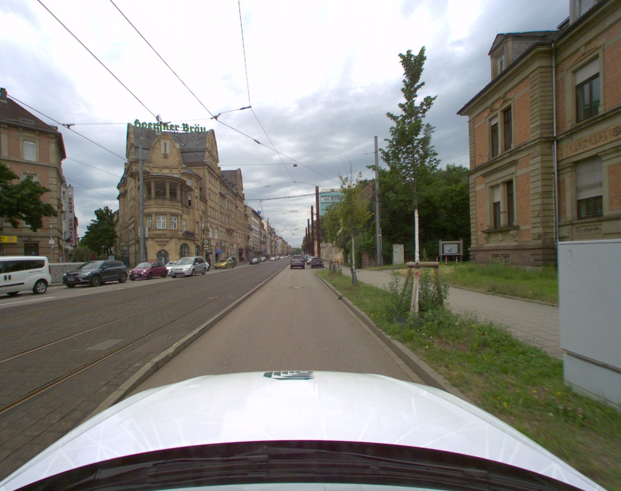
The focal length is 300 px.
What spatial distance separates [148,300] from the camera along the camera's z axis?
10.2m

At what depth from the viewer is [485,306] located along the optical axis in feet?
27.5

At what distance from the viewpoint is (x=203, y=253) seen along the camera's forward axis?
51.8 metres

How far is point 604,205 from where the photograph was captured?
1367cm

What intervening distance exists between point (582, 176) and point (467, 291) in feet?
28.5

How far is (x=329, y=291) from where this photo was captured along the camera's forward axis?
14.1 m

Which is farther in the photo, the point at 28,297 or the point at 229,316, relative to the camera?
the point at 28,297

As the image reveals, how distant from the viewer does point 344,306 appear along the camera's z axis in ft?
31.5

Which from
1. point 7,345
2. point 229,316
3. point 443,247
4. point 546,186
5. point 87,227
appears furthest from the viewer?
point 87,227

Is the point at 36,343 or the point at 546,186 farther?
the point at 546,186

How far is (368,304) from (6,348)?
811 centimetres

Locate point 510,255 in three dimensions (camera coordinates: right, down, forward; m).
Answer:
(11.07, 0.60, 18.09)

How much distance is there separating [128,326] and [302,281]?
540 inches

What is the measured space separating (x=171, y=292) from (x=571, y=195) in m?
18.7

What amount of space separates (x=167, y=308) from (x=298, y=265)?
95.6 ft

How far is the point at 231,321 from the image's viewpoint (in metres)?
7.09

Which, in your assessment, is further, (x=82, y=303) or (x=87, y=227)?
(x=87, y=227)

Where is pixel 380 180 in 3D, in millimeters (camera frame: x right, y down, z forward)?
(1553, -1449, 7148)

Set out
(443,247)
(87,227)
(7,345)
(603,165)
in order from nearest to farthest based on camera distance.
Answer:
(7,345)
(603,165)
(443,247)
(87,227)

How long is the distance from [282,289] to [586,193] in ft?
46.9

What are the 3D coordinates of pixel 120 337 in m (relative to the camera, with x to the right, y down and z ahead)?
(-3.53, 1.68, 5.25)

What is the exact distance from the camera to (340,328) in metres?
6.55

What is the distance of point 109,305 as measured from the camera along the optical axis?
9.20 m
